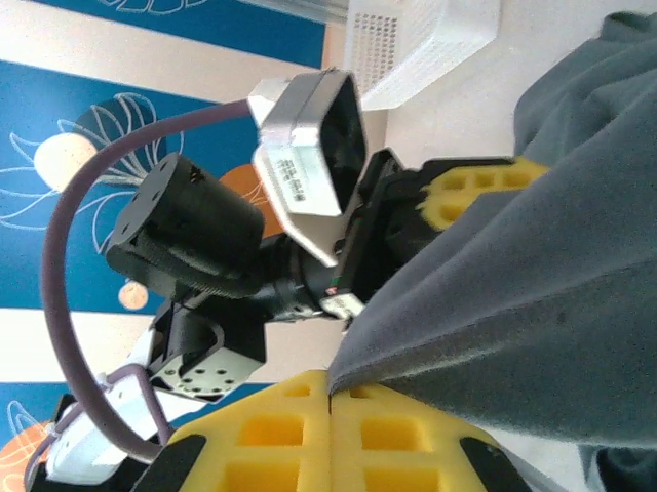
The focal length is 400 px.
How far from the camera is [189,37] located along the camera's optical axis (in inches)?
29.19

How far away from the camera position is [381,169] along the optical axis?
20.9cm

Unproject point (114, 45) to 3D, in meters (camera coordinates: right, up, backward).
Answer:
(-0.375, 0.355, -0.706)

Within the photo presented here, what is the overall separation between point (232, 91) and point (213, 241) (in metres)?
0.650

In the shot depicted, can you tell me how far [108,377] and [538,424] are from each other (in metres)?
0.320

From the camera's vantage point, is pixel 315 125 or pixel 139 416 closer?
pixel 315 125

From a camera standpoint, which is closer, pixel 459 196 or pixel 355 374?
pixel 355 374

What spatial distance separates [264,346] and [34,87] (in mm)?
701

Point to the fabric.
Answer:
(534,309)

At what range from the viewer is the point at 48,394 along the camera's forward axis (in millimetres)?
686

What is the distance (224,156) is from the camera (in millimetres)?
764

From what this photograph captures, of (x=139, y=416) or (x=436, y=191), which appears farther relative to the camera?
(x=139, y=416)

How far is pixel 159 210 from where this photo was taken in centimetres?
18.4

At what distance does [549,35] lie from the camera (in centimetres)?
42.1

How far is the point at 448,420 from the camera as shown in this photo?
69 millimetres

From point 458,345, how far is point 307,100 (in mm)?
96

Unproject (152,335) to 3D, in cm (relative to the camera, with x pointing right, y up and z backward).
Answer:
(-12.5, -6.5, -29.0)

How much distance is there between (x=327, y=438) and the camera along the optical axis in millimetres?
63
